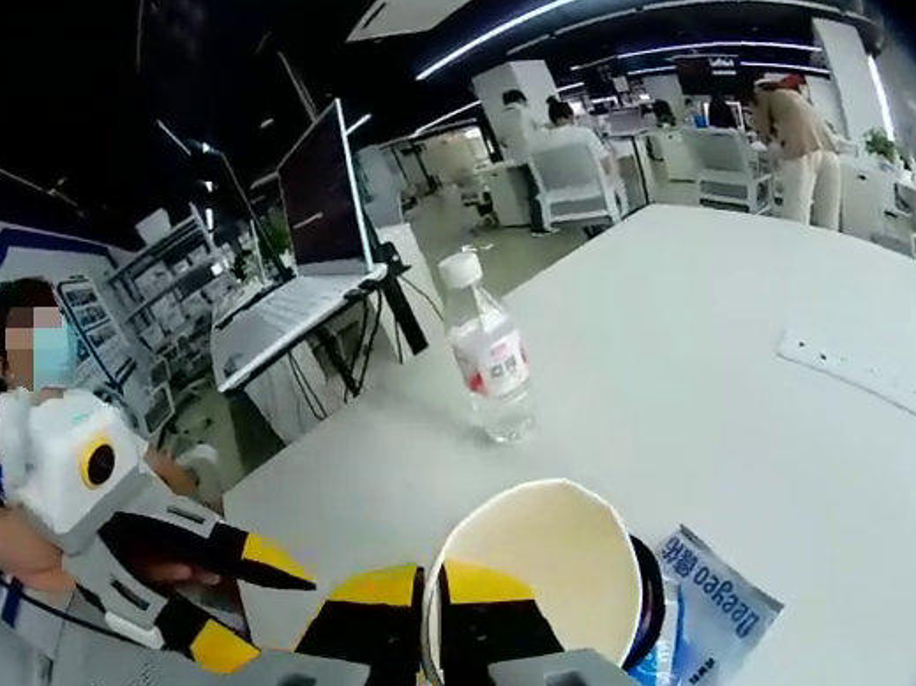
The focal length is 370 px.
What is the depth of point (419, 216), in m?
4.454
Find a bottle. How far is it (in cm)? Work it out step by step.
Location: (488, 365)
Edges: (454, 355), (519, 333)
Size in pixels = √((519 - 454)² + (355 - 333)²) = 69 px
Physical size ≈ 5.5 cm
Depth = focal length · physical size / size in pixels = 370 · 5.5 / 69 = 29.5 cm
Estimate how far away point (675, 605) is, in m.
0.156
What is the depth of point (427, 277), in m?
2.082
